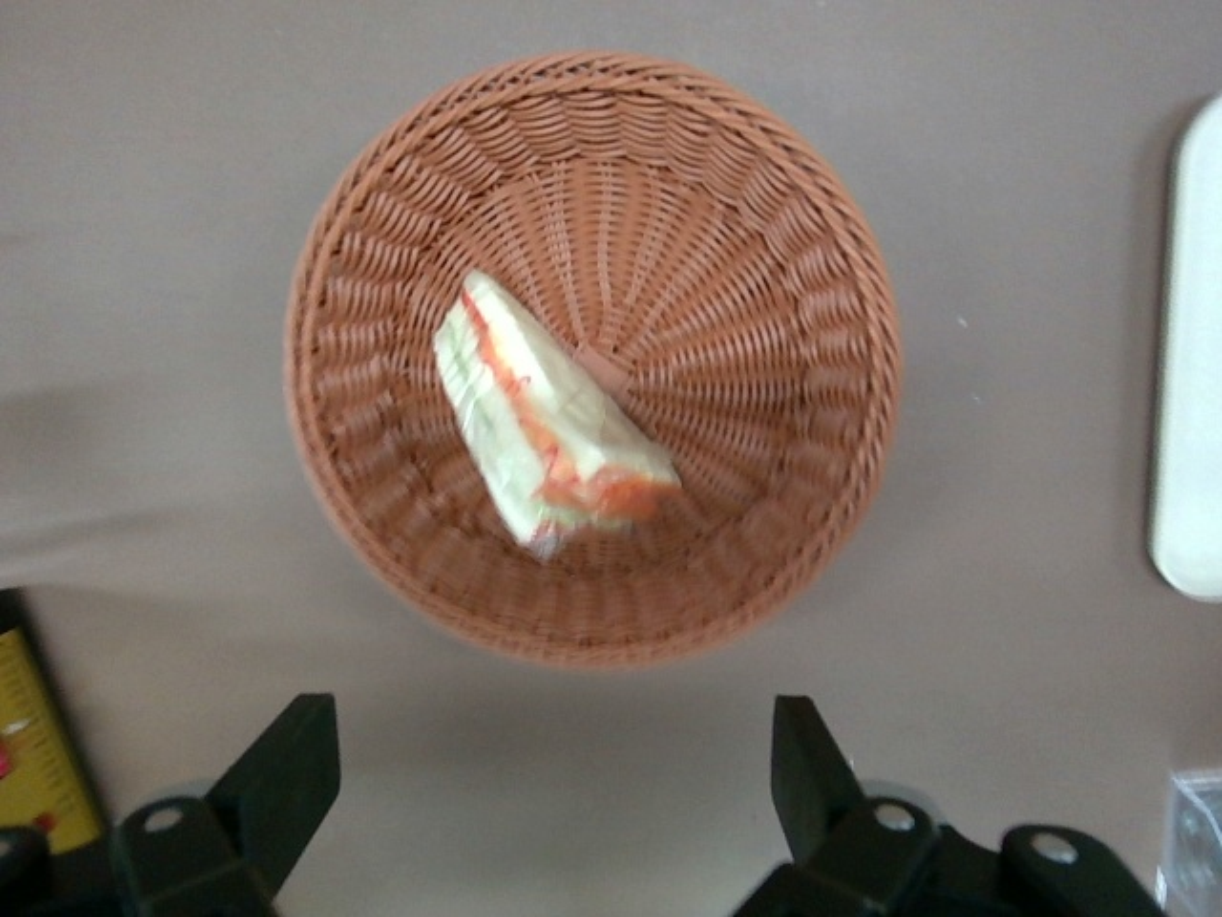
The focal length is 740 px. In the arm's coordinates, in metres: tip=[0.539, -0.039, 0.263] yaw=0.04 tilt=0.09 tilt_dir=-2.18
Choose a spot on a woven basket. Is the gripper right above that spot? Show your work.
Woven basket: at (669, 228)
Where the gripper would land: (604, 508)
Offset right in the image ~ 0.029 m
Offset up in the image ~ 0.118 m
Image right, in the arm's axes = (cos(yaw), sin(yaw)) = (cos(0.04), sin(0.04)) = (0.999, 0.040)
Image up, in the arm's axes = (-sin(yaw), cos(yaw)) = (-0.040, 0.999)
Move = offset right * image right + offset up * image up = 0.029 * (0.999, 0.040) + 0.118 * (-0.040, 0.999) = (0.024, 0.119) m
New position = tip + move = (0.539, -0.039) + (0.024, 0.119) = (0.563, 0.080) m
Distance to move = sqrt(0.024**2 + 0.119**2) = 0.121 m
Lined up (within 0.02 m)? 0.121 >= 0.02, so no
